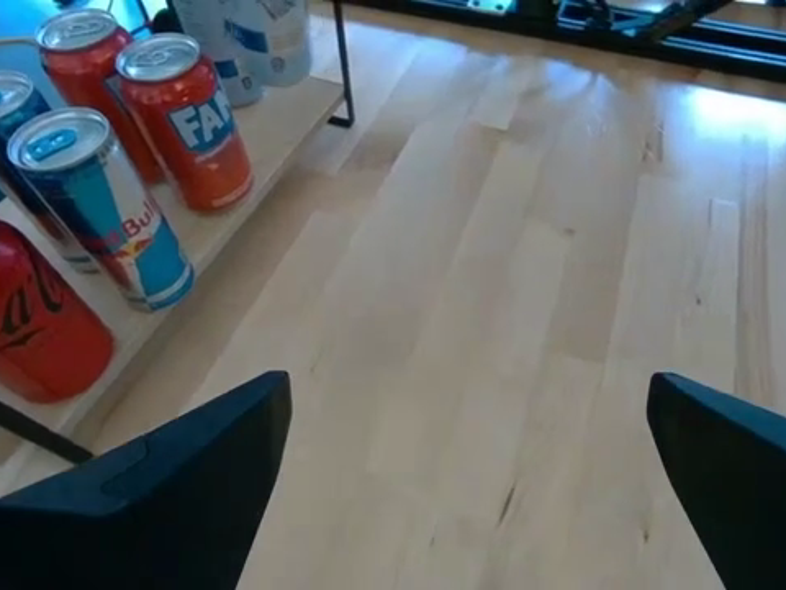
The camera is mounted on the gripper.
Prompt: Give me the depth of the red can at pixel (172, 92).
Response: Looks like 34.3 cm.

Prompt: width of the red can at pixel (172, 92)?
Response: About 6.0 cm across.

